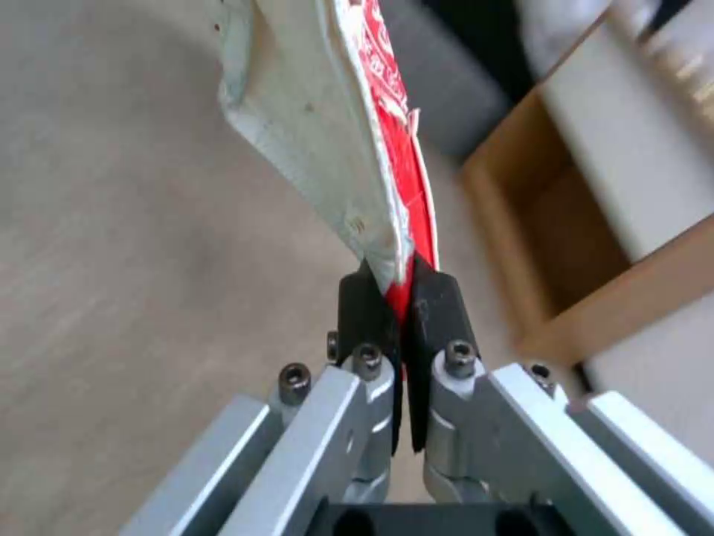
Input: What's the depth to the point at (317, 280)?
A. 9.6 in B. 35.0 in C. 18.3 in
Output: C
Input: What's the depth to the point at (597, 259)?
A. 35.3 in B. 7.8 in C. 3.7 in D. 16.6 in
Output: A
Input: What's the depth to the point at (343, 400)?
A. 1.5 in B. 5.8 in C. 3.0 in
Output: C
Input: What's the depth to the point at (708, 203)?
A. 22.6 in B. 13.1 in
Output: A
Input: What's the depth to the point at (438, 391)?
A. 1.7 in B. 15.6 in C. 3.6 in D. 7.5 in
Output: C
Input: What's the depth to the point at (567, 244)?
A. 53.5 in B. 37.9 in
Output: B
